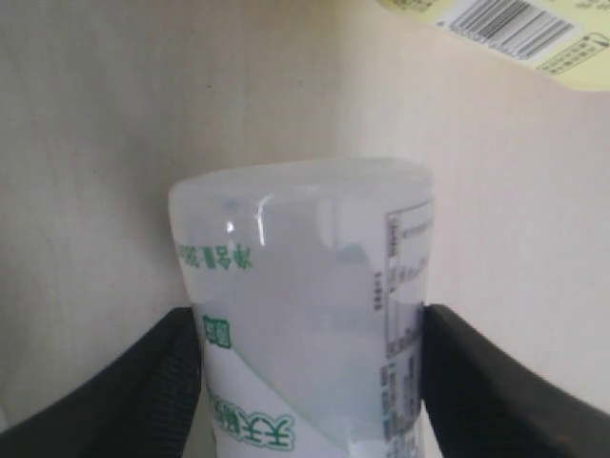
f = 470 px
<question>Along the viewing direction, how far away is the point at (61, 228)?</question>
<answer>About 12.9 centimeters</answer>
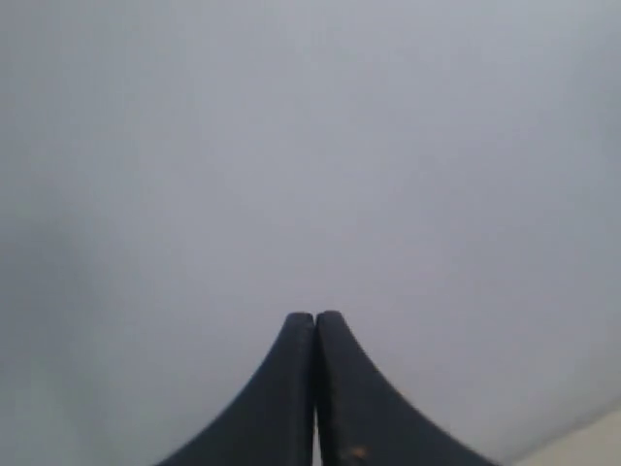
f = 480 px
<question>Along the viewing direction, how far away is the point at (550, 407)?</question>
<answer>About 63.6 centimeters</answer>
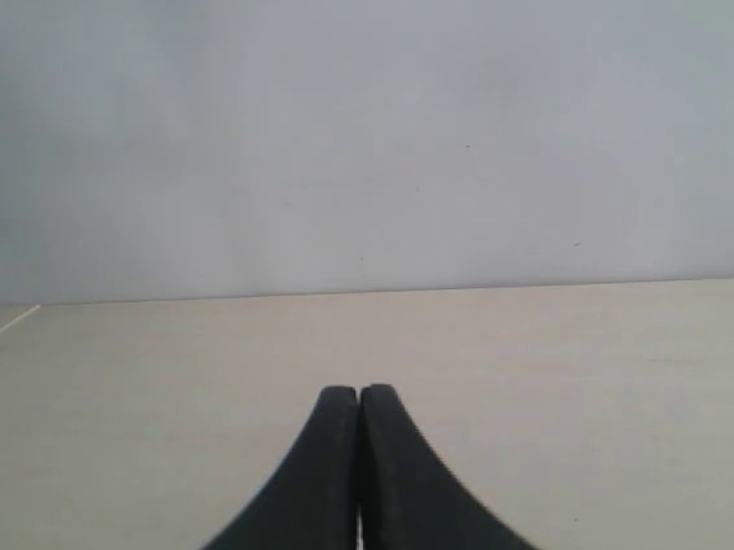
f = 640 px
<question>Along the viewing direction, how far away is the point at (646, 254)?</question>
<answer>About 65.9 centimeters</answer>
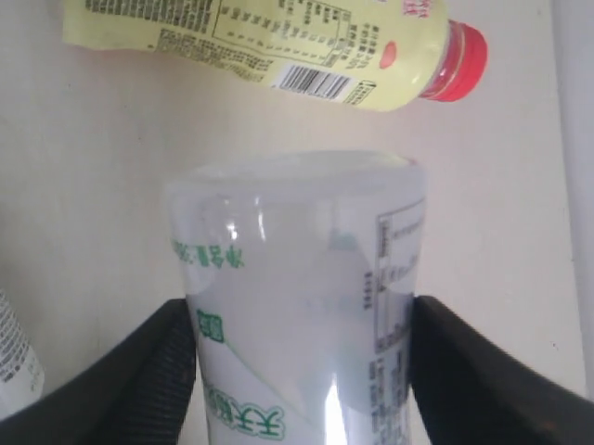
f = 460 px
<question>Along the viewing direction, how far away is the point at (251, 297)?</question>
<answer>About 8.5 centimeters</answer>
